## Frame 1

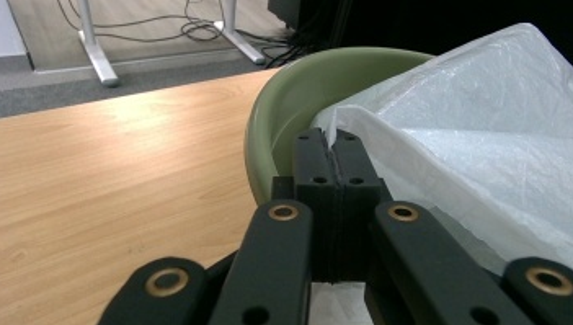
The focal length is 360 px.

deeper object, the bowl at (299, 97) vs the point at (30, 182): the point at (30, 182)
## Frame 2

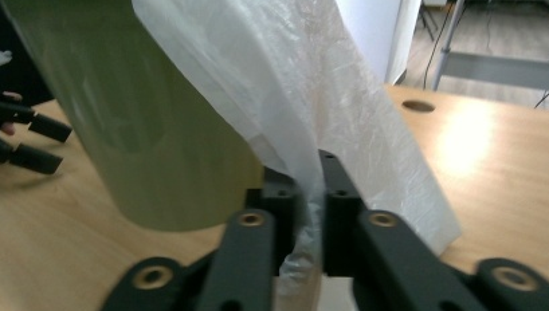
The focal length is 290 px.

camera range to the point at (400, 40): 1.860m
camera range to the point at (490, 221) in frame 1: 0.122m
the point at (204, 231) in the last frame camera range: 0.252m
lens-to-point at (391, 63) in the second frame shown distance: 1.799m
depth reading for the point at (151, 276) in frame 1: 0.061m
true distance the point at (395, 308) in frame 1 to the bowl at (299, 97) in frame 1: 0.151m
